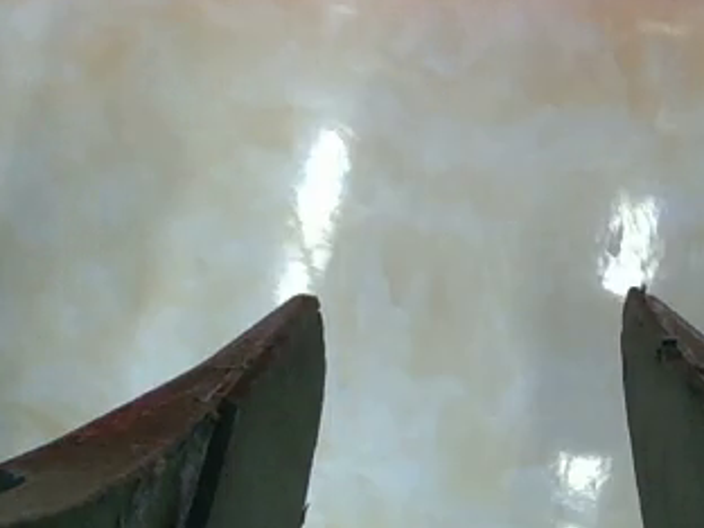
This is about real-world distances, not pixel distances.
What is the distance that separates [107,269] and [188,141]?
0.05 meters

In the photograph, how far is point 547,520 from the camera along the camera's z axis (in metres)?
0.21

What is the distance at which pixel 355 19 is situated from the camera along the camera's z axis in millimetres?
237

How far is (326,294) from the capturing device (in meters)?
0.24

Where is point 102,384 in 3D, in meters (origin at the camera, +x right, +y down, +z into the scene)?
(-0.071, 0.035, 0.276)

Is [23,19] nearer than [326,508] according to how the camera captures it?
No

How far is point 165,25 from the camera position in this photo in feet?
0.87

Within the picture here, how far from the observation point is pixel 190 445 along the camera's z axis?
0.09m

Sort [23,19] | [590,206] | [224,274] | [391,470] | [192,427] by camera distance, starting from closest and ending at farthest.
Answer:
[192,427], [590,206], [391,470], [224,274], [23,19]

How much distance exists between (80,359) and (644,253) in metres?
0.17

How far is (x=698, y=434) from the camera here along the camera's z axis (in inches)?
3.76

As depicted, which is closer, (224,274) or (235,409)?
(235,409)

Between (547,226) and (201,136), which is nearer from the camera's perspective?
(547,226)

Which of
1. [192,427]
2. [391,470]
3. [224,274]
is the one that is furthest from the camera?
[224,274]

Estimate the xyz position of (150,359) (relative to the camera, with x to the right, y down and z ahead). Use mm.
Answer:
(-56, 27, 268)

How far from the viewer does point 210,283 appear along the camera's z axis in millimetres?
258

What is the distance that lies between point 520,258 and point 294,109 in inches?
3.01

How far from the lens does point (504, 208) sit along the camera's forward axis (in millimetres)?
218

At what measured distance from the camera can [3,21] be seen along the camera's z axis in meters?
0.29

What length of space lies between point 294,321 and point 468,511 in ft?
0.37

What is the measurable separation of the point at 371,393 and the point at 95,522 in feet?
0.56

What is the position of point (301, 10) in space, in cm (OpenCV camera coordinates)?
(-1.4, -7.0, 24.5)

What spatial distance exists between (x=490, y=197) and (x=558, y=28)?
45 mm
